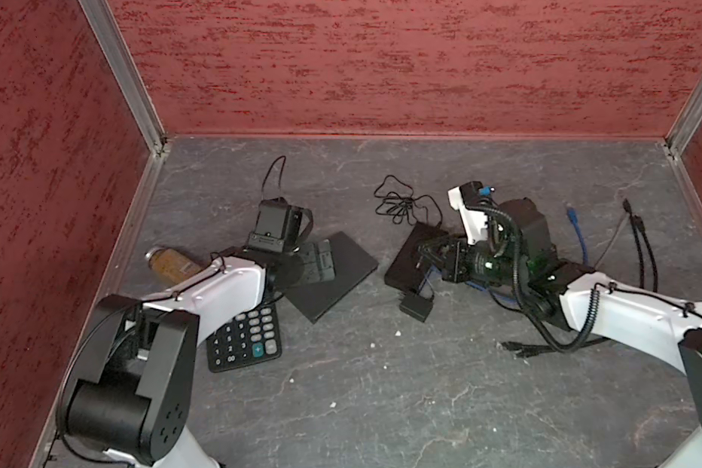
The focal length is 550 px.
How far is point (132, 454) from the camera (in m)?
0.467
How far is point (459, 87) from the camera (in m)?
1.161
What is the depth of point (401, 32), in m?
1.057
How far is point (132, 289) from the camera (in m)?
1.001
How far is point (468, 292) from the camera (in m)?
0.993
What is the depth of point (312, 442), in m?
0.827
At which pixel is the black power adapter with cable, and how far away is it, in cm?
(395, 196), 113.1 cm
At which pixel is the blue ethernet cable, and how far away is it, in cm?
(569, 209), 111.4 cm
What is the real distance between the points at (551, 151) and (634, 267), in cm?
32.3
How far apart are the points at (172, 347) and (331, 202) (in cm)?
66.7
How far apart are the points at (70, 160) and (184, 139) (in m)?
0.316
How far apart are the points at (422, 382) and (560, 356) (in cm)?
23.8
